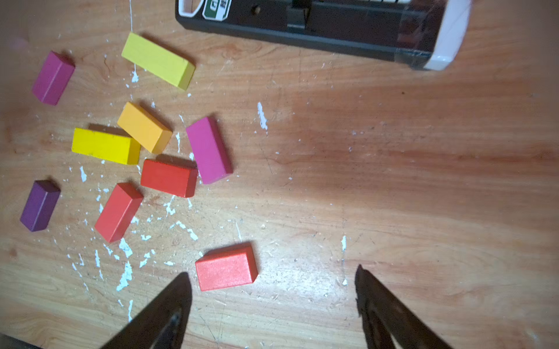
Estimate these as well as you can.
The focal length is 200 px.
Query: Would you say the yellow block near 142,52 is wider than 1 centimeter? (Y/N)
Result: Y
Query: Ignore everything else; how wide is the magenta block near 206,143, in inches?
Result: My estimate is 1.3 inches.
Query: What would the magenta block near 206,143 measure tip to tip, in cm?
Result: Around 6.1 centimeters long.
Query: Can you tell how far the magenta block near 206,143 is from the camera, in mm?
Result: 201 millimeters.
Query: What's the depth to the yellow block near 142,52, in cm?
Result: Estimated at 22.2 centimeters.
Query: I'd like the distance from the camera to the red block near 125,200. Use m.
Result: About 0.223 meters from the camera.
